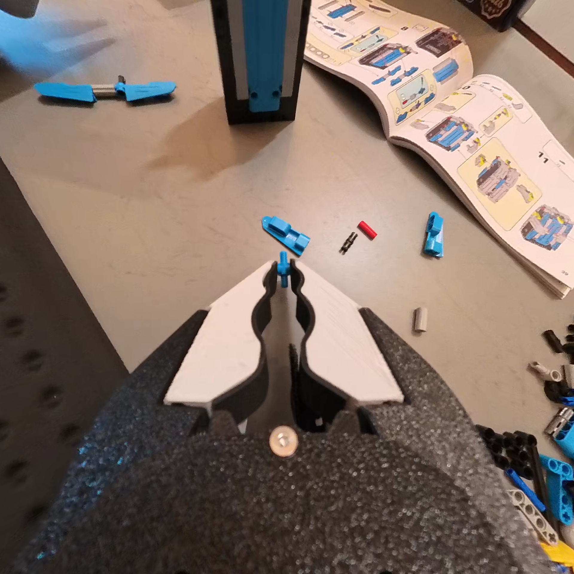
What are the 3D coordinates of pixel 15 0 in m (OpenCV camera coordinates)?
(-0.195, -0.206, 0.173)

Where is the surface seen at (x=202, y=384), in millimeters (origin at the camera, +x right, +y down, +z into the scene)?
(-24, 27, 67)

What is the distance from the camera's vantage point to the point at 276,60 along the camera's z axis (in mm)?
154

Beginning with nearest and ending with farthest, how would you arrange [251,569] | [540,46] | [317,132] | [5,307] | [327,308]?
[251,569], [327,308], [5,307], [317,132], [540,46]

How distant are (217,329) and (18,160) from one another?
215 millimetres

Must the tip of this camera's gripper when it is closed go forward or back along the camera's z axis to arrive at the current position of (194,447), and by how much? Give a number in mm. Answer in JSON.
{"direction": "back", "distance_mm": 102}

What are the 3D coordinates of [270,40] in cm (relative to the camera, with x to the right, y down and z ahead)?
(-1.0, -14.7, 14.4)

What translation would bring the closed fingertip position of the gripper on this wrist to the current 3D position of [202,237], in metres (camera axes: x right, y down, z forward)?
(-0.059, -0.020, 0.018)

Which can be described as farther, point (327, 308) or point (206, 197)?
point (206, 197)

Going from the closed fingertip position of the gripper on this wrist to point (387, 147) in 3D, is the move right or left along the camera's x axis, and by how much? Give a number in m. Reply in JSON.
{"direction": "right", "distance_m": 0.088}

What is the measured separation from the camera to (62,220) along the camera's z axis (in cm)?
16.3

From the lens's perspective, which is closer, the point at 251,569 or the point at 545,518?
the point at 251,569

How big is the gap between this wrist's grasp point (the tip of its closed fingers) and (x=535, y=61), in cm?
36.8

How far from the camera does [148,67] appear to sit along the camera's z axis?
0.676 feet

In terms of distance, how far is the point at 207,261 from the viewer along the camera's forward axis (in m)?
0.166

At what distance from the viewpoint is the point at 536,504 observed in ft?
0.458

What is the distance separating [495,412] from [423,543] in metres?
0.170

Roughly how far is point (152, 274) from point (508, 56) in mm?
415

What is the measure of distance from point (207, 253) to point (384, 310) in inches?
5.12

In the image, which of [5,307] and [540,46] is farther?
[540,46]

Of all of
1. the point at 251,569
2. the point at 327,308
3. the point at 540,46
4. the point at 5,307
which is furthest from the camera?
the point at 540,46

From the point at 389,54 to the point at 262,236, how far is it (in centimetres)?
20.4

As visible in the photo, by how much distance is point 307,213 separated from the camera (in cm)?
18.4

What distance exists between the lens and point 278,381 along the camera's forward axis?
5.91 inches

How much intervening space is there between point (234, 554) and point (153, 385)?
0.044 m

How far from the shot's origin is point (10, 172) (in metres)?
0.168

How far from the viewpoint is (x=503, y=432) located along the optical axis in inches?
6.10
